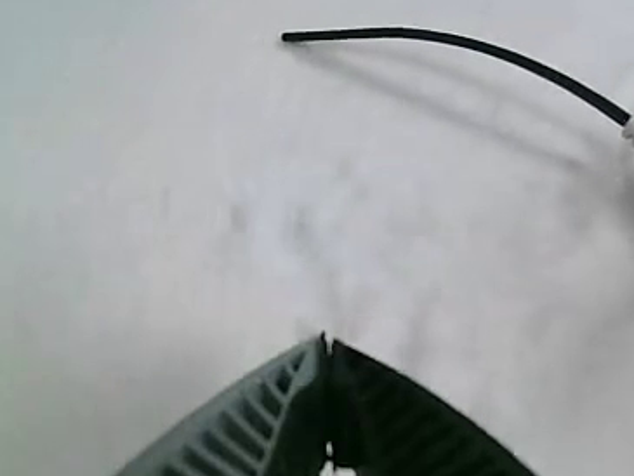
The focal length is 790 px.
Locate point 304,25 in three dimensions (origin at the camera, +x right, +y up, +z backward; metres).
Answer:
(-0.004, 0.066, -0.243)

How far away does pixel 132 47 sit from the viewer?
250mm

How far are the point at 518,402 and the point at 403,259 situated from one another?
1.78 inches

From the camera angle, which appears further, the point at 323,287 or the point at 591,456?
the point at 323,287

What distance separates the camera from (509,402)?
0.184 m

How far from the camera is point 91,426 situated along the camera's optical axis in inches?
7.88

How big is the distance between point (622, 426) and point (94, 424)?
12.5 centimetres

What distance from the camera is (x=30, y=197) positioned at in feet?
0.762

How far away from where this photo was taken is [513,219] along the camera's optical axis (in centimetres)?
20.3

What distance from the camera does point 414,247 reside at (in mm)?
205

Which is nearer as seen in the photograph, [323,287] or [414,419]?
[414,419]

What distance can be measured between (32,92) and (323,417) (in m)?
0.172

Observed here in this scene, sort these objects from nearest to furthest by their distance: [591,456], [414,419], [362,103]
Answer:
[414,419]
[591,456]
[362,103]

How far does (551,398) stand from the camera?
183mm

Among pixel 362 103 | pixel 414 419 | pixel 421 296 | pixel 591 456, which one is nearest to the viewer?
pixel 414 419

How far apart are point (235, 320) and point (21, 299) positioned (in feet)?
0.197

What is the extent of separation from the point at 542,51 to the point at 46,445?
16.9cm

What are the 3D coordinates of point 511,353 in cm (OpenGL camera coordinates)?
(4.7, -2.8, -18.9)

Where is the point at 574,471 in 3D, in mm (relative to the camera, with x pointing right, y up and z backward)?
(57, -52, -176)

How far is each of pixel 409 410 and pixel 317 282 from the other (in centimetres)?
9.8

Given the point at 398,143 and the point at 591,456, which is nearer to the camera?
the point at 591,456

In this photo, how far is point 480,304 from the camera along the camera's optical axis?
0.195m

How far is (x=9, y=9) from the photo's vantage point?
0.266 m
